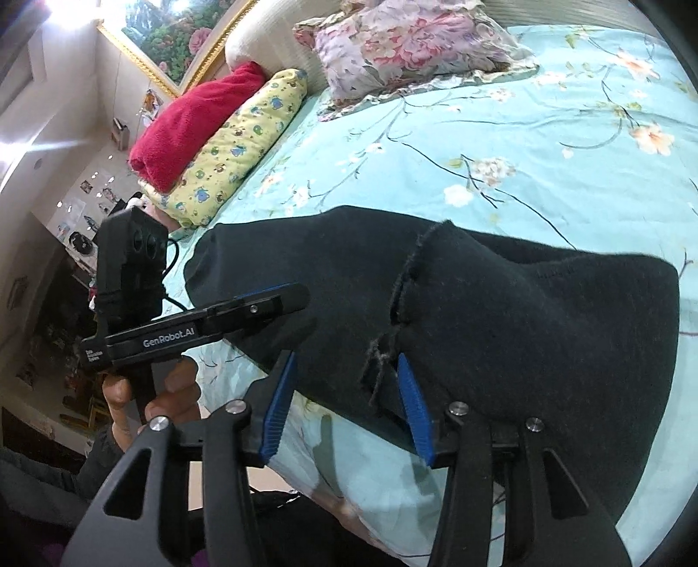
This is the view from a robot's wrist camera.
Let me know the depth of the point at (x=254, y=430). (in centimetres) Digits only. 7.0
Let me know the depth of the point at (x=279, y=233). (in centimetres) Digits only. 29.5
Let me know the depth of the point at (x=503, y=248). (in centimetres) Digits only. 13.8
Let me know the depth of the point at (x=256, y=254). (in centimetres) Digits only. 30.0
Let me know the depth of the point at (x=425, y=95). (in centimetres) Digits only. 34.6
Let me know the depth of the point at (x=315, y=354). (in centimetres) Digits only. 19.7
